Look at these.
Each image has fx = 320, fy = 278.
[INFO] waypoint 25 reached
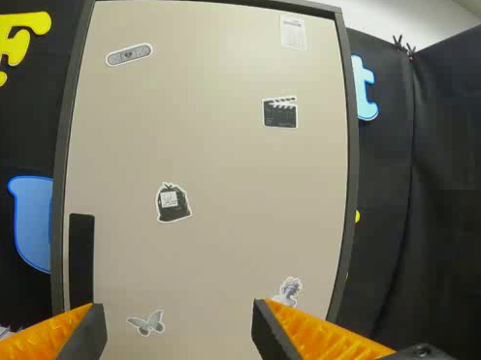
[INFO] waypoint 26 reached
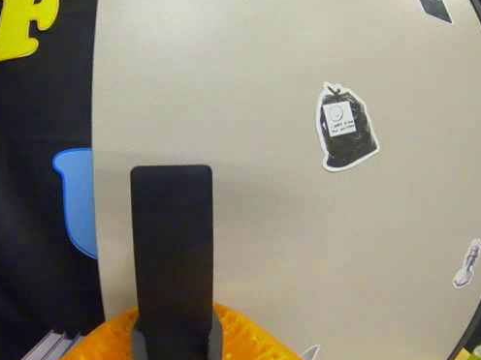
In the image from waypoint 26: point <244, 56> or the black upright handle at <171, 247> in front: the black upright handle at <171, 247>
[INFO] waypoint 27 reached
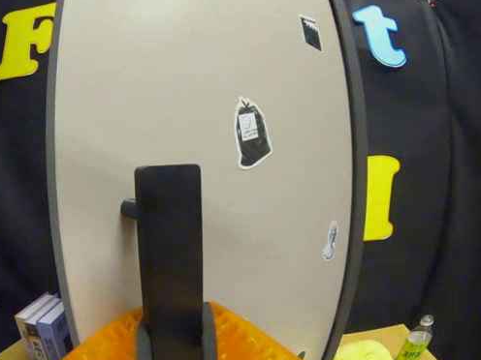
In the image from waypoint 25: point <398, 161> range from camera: 0.976 m
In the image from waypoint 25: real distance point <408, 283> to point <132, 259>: 0.991 m
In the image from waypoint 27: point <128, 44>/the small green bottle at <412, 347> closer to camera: point <128, 44>
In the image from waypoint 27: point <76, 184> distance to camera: 0.129 m
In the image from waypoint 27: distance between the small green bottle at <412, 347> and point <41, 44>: 1.335 m
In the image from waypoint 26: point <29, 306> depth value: 0.624 m
